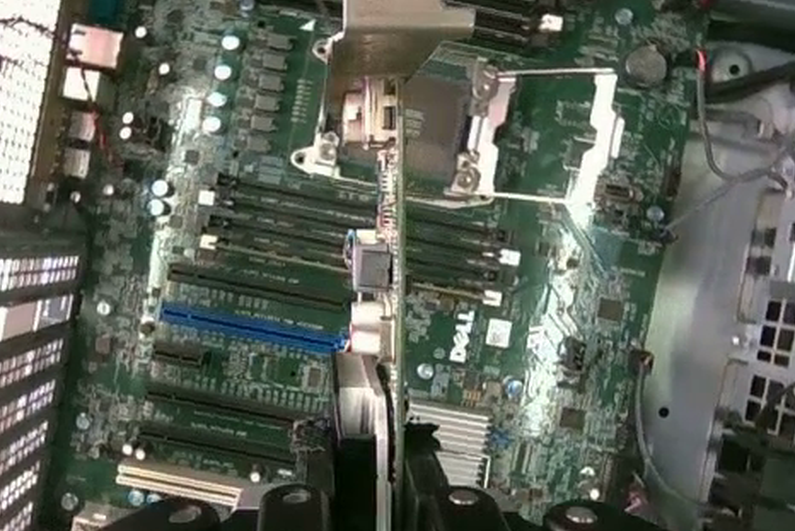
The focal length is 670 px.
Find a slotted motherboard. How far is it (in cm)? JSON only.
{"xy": [222, 204], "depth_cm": 32.6}
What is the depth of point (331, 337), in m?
0.335
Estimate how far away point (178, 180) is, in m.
0.335
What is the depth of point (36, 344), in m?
0.294
